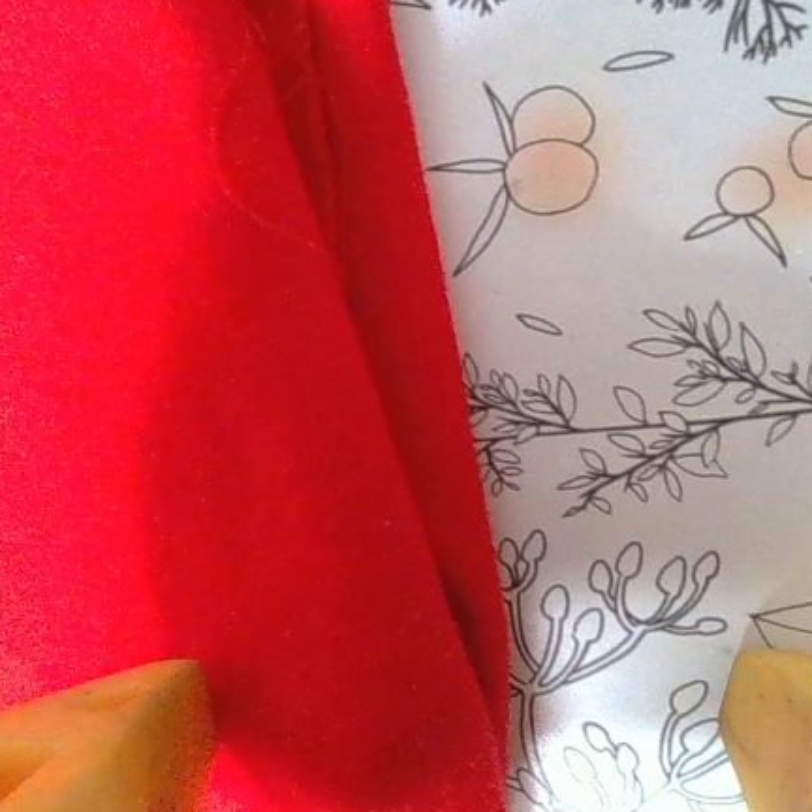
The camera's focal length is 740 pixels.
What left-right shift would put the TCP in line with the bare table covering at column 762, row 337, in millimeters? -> That's 34 mm right.
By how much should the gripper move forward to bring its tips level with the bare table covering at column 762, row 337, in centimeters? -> About 1.2 cm along the axis.
